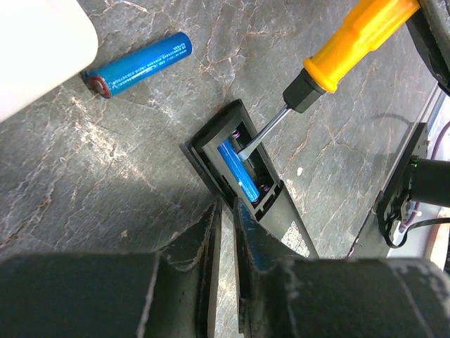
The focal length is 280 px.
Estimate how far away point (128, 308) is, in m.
0.03
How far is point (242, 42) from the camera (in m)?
0.15
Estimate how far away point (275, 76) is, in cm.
17.3
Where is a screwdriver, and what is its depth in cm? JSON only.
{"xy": [374, 20], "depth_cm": 10.0}
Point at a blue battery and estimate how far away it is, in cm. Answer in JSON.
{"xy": [110, 80], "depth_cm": 9.6}
